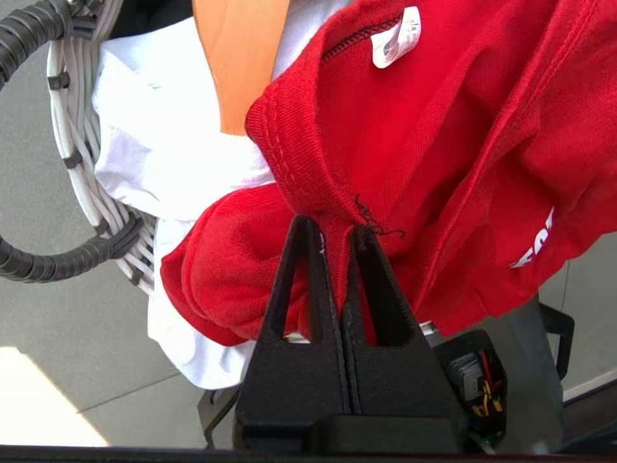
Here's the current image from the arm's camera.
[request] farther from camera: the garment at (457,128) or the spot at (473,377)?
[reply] spot at (473,377)
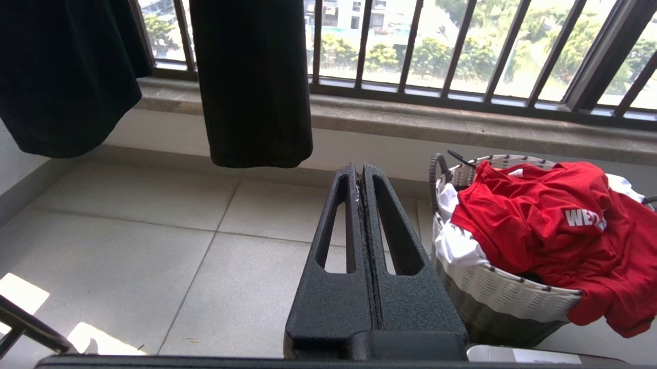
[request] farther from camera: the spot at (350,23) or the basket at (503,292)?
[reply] spot at (350,23)
